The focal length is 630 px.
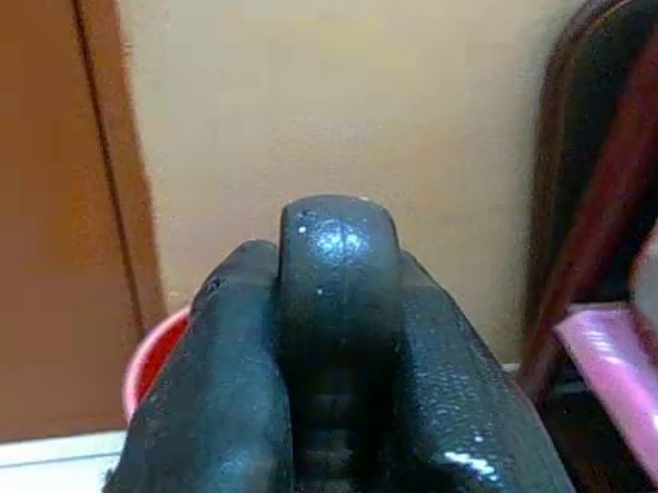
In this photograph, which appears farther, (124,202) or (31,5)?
(124,202)

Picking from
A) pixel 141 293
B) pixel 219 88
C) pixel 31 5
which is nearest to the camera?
pixel 31 5

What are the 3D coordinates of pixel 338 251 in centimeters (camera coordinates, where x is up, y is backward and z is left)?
(-0.1, -6.9, -0.1)

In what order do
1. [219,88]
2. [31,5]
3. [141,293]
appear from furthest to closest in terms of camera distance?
1. [141,293]
2. [219,88]
3. [31,5]

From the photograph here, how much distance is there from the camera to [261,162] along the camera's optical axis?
2.271 ft

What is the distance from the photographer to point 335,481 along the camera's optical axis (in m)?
0.074

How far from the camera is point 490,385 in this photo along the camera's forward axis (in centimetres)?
6.5

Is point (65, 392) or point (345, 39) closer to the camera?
point (345, 39)

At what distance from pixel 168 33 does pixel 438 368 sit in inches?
23.37

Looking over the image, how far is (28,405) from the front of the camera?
85.4 centimetres

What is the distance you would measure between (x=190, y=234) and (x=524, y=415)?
70.0 centimetres

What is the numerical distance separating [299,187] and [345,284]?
65.5cm

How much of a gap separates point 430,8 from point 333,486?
611 mm

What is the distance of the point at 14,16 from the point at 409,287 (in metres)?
0.608

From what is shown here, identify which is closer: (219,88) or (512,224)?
(219,88)

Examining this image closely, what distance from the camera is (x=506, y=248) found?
834mm

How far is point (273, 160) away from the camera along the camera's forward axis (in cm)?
69.3

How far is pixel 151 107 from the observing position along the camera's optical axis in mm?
634

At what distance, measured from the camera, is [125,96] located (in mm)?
618

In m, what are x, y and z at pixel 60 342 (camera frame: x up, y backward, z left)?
(-0.128, -0.800, 0.356)

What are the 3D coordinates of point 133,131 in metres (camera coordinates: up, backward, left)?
(0.122, -0.645, 0.209)

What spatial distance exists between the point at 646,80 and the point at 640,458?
34.1 centimetres

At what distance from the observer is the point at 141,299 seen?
2.567 feet
